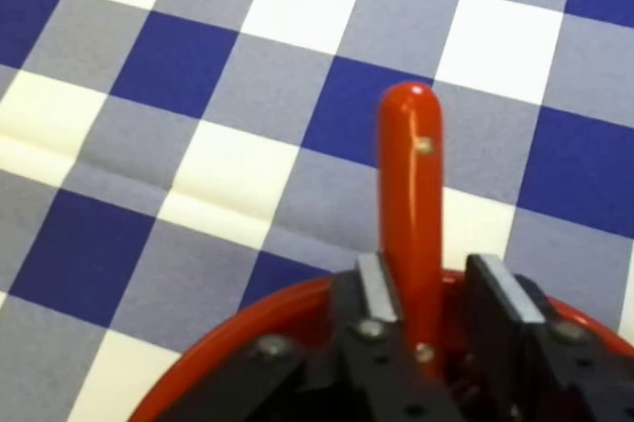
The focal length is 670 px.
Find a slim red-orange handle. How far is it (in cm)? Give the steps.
Pixel: (409, 107)
Endpoints: (379, 229), (440, 229)
Size in pixels = 440 - 379 = 61 px
Real size: about 1.5 cm
Depth = focal length * real size / size in pixels = 670 * 1.5 / 61 = 16.5 cm
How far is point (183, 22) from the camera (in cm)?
28.2
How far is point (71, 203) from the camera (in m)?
0.255
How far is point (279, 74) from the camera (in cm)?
26.8
